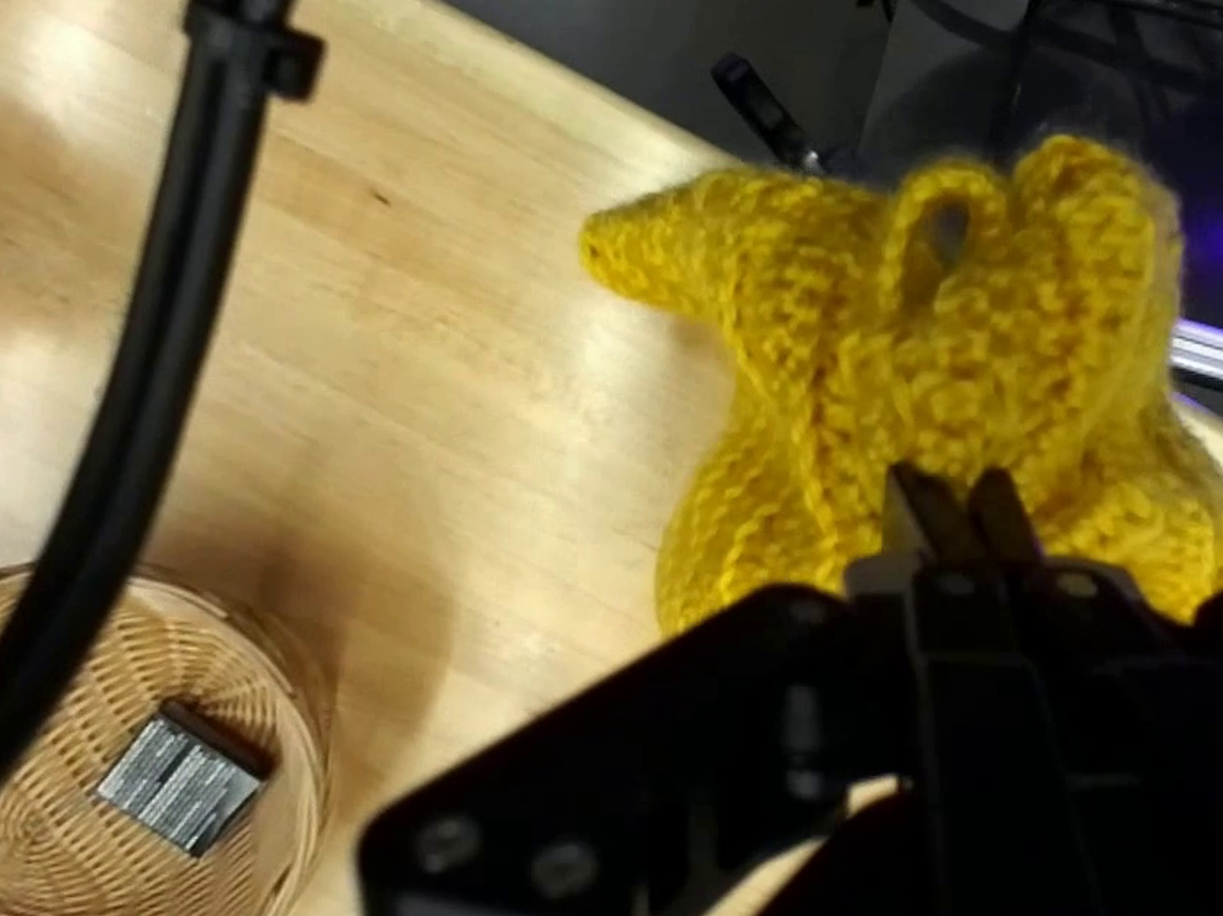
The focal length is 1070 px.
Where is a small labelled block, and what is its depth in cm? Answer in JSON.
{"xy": [180, 779], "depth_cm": 38.3}
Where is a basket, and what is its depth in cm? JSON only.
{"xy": [307, 737], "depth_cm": 34.4}
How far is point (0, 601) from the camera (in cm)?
35.1
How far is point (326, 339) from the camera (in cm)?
41.2
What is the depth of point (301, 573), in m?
0.42
